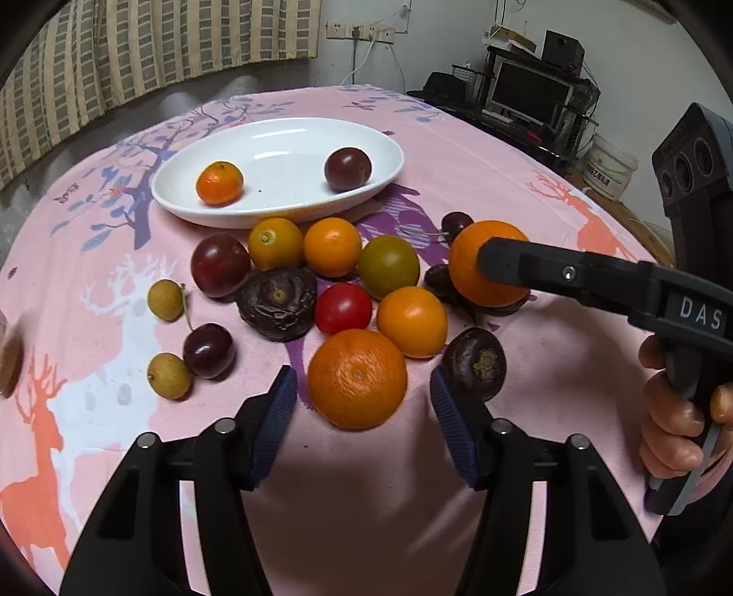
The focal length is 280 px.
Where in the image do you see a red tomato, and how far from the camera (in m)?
(342, 308), 0.139 m

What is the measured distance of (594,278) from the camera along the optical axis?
7.2 centimetres

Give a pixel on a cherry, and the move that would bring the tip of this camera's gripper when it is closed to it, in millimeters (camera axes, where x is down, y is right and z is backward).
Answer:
(210, 351), offset (-11, -74, 8)

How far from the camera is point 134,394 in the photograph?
4.55 inches

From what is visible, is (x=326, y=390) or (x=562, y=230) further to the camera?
(x=562, y=230)

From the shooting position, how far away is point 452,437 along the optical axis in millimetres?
86

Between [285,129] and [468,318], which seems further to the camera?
[285,129]

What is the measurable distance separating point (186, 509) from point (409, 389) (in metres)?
0.13

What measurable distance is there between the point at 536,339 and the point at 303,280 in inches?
5.96

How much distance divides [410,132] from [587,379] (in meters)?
0.40

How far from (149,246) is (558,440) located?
0.33m

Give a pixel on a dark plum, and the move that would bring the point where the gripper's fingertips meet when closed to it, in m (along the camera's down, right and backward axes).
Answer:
(347, 168), offset (-0.144, -0.012, -0.084)

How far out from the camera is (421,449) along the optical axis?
11.7 centimetres

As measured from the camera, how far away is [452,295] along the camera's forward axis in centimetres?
16.9

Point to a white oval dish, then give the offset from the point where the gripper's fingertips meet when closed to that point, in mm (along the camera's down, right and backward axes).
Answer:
(385, 151), offset (-198, 25, -146)

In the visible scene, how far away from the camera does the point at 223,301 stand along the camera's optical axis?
0.16 meters

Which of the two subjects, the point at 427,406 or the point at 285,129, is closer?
the point at 427,406

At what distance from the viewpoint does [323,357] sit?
0.12 metres

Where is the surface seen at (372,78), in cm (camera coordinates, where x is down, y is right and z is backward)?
(-101.8, 4.3, -99.1)

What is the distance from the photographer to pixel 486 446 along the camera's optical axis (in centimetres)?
6.7

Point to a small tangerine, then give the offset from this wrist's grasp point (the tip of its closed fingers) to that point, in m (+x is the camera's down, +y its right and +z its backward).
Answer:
(219,182), offset (-0.133, -0.119, -0.067)

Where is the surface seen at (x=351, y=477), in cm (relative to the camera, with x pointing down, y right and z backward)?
(7.8, -0.5, -10.7)
